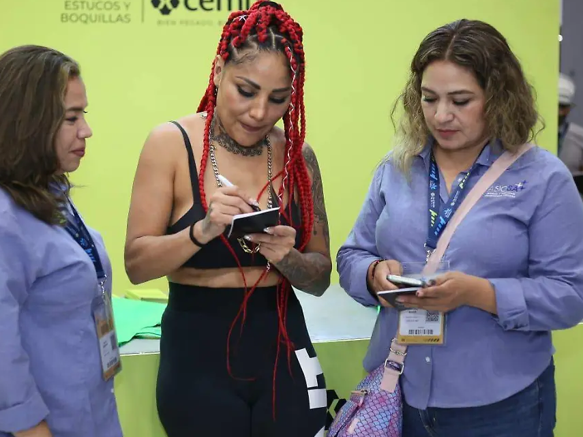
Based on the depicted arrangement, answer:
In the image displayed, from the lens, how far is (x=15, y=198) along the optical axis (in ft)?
4.96

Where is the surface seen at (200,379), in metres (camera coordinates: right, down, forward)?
(-0.20, 0.36, 1.80)

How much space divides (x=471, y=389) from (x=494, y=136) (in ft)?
1.92

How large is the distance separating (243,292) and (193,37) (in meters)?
2.33

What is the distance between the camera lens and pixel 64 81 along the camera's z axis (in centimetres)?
161

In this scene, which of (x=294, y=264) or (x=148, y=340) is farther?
(x=148, y=340)

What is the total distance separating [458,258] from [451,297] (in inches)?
4.3

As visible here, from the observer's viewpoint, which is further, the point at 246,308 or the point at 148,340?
the point at 148,340

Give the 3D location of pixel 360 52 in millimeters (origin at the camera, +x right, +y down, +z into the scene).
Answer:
(352, -853, 4165)

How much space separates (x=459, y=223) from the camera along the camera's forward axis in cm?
186

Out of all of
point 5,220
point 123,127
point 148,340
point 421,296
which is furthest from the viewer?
point 123,127

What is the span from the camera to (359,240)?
2077 mm

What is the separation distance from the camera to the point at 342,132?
419 cm

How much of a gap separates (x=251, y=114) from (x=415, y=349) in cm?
67

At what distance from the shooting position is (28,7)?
368 centimetres

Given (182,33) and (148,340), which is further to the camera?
(182,33)

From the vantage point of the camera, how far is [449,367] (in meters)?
1.85

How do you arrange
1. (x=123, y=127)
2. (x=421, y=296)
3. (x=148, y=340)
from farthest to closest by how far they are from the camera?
1. (x=123, y=127)
2. (x=148, y=340)
3. (x=421, y=296)

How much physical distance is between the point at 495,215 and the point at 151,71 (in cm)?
243

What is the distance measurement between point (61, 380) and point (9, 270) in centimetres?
28

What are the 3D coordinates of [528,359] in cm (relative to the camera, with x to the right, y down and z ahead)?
(54, 32, 187)

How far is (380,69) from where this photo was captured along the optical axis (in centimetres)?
421

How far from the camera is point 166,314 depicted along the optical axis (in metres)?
1.92
